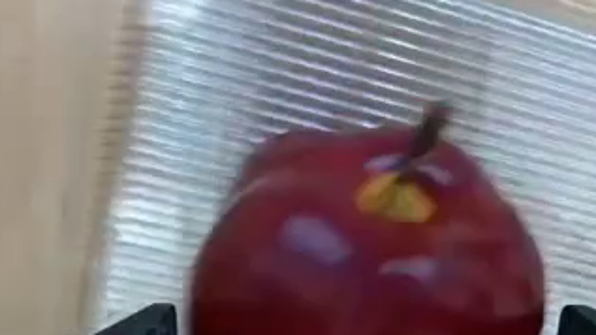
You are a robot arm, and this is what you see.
### Give the depth of the dark red fruit at (363, 328) relative to the camera.
About 9.9 cm.

### Give the depth of pixel (260, 273) relative to the camera.
About 10.2 cm.

### Give the depth of pixel (561, 213) relative to the camera.
About 16.5 cm.

### Give the depth of pixel (38, 249) relative to the camera.
About 15.6 cm.

### Give the depth of pixel (282, 59) relative to the camera.
About 14.5 cm.

### Give the depth of pixel (341, 121) relative to the camera.
About 15.0 cm.

### For this image, determine the depth of pixel (549, 302).
Roughly 17.6 cm from the viewpoint.

